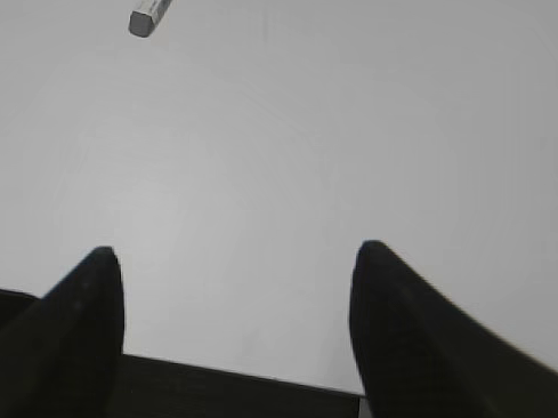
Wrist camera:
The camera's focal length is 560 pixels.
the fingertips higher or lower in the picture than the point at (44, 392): higher
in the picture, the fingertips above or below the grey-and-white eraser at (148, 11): below
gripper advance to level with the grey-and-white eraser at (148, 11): 0.317 m
